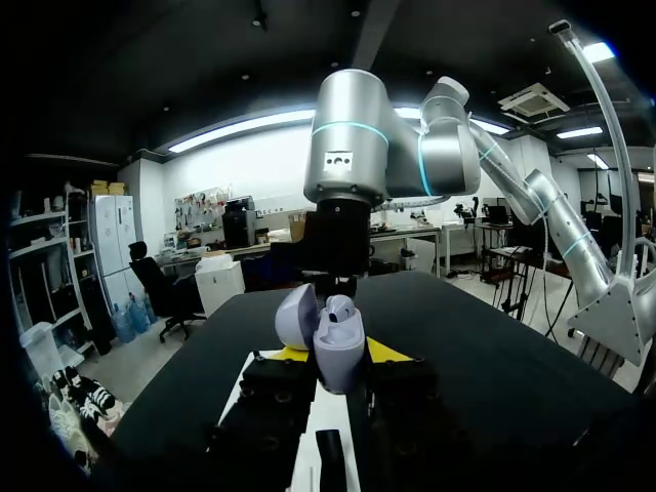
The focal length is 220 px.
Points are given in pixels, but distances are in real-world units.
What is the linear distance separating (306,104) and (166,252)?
113.73 inches

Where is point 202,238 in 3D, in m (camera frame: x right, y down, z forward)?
(-2.210, -0.313, 2.882)

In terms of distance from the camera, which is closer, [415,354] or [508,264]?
[415,354]

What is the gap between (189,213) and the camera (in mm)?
2826

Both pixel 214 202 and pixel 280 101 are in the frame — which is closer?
pixel 280 101

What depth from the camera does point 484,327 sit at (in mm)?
331

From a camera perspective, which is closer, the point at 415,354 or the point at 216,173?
the point at 415,354

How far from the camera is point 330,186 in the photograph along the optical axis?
0.206 m

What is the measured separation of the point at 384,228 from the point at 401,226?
264 mm

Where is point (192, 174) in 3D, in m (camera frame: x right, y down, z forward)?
(-2.514, -1.392, 2.771)

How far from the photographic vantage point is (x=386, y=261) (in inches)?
128.41

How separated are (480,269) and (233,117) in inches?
172.34

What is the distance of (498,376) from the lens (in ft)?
0.676

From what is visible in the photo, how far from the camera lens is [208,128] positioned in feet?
7.387

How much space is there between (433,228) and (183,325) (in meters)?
2.990

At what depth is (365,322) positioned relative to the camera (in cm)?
43.5

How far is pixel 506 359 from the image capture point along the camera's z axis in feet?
0.759
